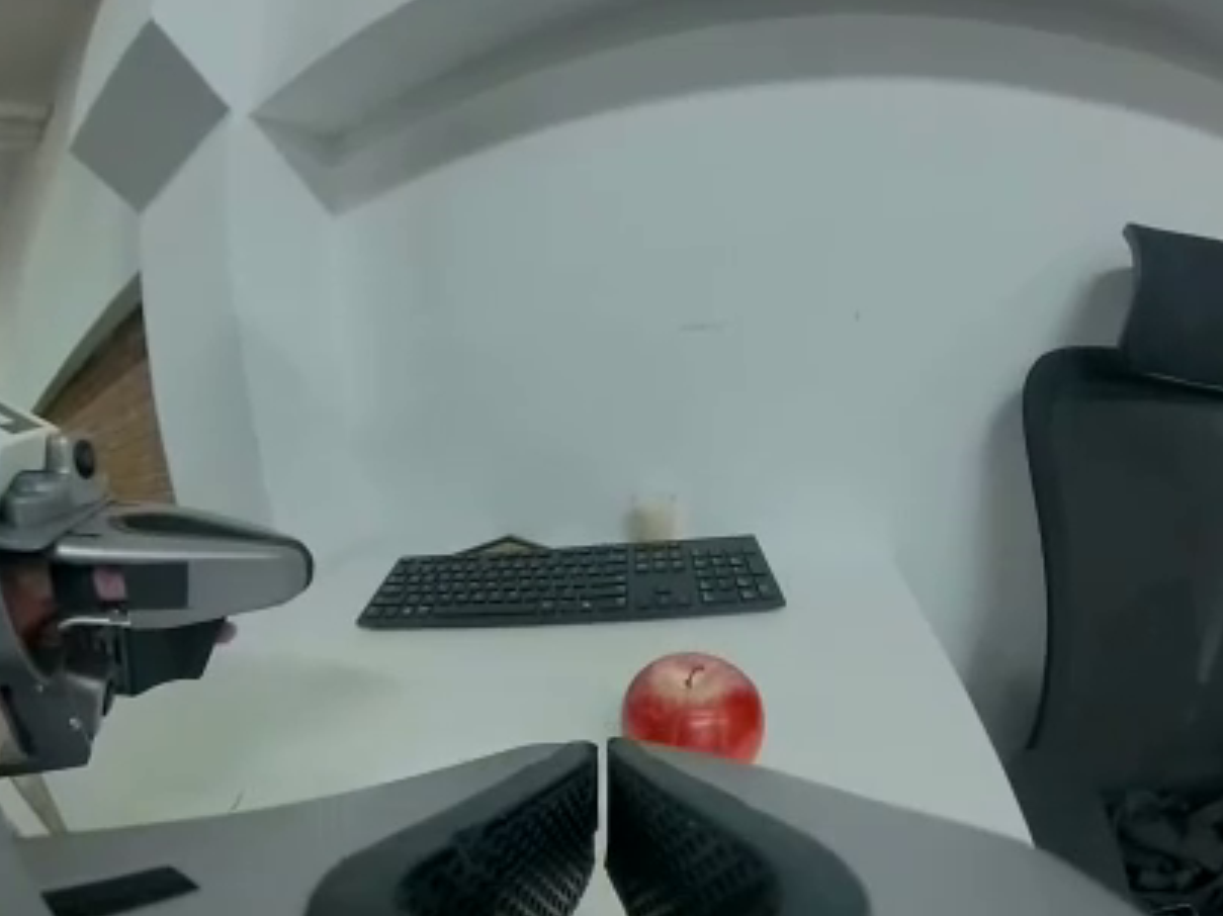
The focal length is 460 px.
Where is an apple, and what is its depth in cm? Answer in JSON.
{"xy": [696, 708], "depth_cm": 22.5}
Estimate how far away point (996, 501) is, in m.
0.455
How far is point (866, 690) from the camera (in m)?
0.316
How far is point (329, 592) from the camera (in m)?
0.567
